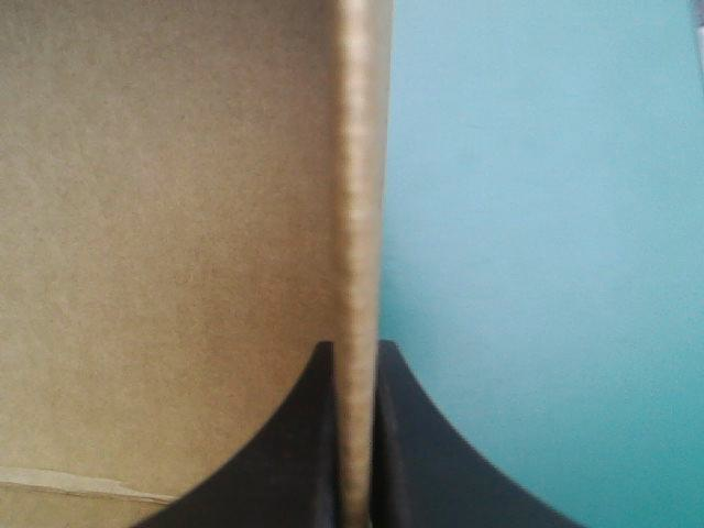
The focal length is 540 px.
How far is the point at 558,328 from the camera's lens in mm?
266

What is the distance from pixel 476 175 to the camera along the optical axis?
270 mm

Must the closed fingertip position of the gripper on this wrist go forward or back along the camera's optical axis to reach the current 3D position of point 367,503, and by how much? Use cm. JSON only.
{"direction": "back", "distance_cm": 3.3}

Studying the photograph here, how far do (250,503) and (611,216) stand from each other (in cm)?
25.2

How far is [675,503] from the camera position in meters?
0.26

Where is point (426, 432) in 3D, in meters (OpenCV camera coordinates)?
(0.012, 0.030, 0.083)

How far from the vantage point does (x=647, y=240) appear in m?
0.27

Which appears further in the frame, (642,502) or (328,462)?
(642,502)

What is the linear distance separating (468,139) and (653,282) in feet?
0.38

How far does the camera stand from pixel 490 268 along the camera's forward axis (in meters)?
0.27

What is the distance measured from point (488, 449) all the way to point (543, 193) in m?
0.13

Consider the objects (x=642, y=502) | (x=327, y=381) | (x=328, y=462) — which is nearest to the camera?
(x=328, y=462)

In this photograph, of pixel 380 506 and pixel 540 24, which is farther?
pixel 540 24

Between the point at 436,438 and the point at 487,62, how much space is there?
0.23m

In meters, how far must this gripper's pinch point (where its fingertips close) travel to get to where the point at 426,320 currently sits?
0.15

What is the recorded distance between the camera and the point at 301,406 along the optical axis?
0.295 feet

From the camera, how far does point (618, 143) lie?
0.27 metres

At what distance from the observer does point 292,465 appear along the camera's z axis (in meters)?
0.07

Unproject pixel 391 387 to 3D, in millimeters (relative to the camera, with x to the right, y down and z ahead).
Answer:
(7, 27, 97)

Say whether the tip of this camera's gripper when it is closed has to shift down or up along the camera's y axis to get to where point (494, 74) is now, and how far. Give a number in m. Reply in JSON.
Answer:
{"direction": "up", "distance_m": 0.114}

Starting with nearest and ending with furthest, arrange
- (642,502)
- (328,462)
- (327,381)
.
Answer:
(328,462) < (327,381) < (642,502)

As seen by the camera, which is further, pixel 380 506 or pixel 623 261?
pixel 623 261

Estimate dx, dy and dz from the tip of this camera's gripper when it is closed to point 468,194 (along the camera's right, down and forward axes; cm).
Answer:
(5.7, -5.4, 14.7)

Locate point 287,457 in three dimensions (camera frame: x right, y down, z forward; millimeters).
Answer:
(-9, 30, 75)

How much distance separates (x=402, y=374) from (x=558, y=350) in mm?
189

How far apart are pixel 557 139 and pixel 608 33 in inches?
2.34

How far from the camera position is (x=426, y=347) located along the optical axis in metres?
0.27
